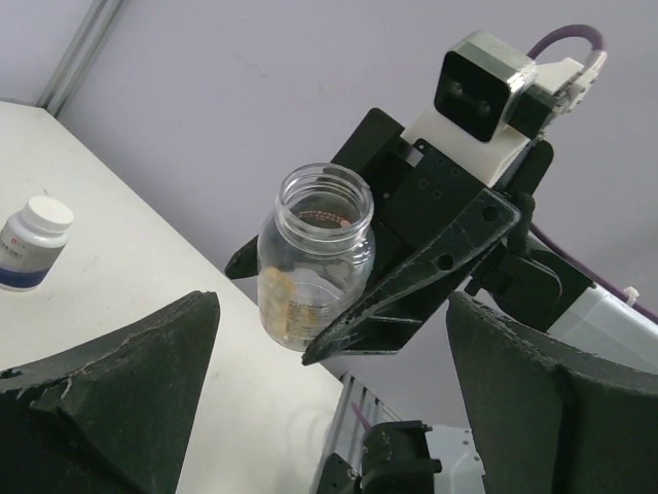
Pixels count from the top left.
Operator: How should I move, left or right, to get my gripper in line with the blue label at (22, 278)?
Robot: Left
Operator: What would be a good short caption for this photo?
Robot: Robot gripper holding a clear jar
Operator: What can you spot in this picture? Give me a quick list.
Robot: A robot arm with a black gripper, a clear open jar, a white-capped bottle, a white table, a plain wall and dark gripper fingers in the foreground.
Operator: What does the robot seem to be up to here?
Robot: It seems to be holding up an open, see-through jar beside a table, perhaps to move it or hand it over.
